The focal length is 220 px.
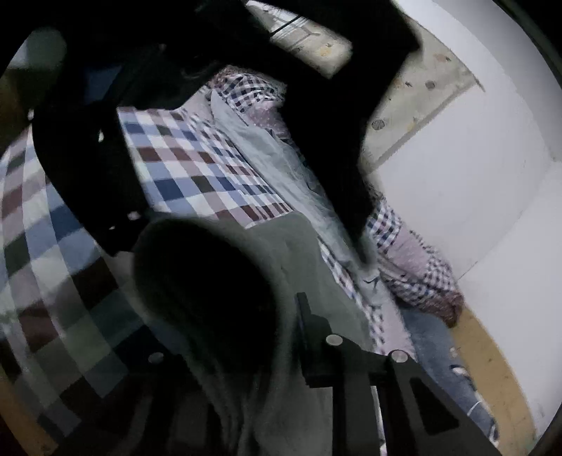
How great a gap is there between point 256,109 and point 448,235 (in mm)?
1425

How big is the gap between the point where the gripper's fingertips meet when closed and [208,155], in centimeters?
24.3

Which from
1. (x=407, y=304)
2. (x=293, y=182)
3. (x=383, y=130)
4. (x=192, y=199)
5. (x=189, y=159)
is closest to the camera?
(x=192, y=199)

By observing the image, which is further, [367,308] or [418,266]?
[418,266]

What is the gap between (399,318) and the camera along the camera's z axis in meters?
0.802

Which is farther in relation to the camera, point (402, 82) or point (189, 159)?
point (402, 82)

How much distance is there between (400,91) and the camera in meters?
1.002

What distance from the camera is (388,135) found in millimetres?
1126

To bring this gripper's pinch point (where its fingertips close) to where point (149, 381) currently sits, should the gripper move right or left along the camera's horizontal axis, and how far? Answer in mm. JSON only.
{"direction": "left", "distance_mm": 45}

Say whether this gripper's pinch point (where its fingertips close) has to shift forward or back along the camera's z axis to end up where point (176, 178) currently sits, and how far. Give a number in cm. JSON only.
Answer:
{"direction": "forward", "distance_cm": 6.3}

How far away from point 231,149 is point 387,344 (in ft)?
1.967

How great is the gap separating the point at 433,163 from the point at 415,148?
0.162 m

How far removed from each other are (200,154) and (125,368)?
265 mm

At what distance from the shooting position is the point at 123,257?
0.360 ft

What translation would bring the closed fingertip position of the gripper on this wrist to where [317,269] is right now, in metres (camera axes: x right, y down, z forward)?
(0.046, -0.006, 0.122)

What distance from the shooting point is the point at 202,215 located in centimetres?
19.3

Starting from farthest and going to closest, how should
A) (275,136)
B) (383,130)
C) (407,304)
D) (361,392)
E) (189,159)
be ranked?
(383,130), (407,304), (275,136), (189,159), (361,392)

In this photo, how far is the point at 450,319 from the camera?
0.853 m

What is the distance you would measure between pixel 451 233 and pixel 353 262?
1200mm

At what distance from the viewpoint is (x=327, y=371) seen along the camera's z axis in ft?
0.215

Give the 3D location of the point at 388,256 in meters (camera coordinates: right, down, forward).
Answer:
(0.490, 0.058, 0.865)

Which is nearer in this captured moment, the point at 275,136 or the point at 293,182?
the point at 293,182

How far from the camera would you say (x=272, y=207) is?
378 millimetres

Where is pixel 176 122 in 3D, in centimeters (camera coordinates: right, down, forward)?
(-15.0, -18.0, 25.8)

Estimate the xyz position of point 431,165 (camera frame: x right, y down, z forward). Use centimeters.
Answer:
(100.7, -51.0, 108.7)

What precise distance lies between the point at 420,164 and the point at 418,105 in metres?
0.427

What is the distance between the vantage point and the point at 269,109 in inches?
31.74
